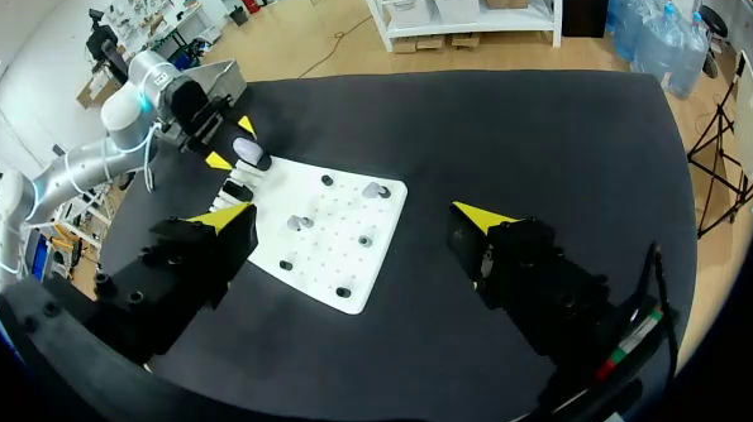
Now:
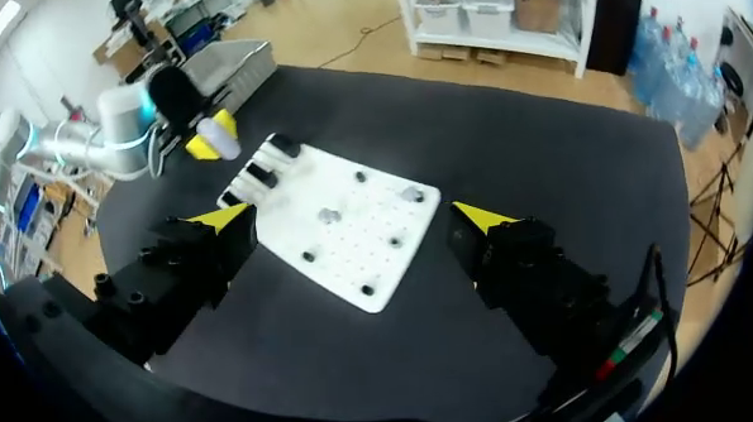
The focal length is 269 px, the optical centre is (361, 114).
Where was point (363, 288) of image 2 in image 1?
[339, 290]
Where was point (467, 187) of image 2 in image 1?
[431, 175]
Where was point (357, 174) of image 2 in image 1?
[323, 178]
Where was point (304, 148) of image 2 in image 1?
[275, 160]
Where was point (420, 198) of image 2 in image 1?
[386, 194]
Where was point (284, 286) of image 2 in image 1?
[269, 296]
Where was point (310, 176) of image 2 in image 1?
[282, 186]
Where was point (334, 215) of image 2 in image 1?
[306, 221]
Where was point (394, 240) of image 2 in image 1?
[363, 239]
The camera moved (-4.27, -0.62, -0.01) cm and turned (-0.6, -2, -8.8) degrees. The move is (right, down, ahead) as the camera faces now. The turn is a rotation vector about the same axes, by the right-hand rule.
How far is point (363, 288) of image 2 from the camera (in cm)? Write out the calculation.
In image 1: (339, 290)
Lens distortion: too large to triangulate
Estimated depth ~ 22.3 cm
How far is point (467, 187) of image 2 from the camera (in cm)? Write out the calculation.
In image 1: (431, 175)
Lens distortion: too large to triangulate
Estimated depth ~ 29.1 cm
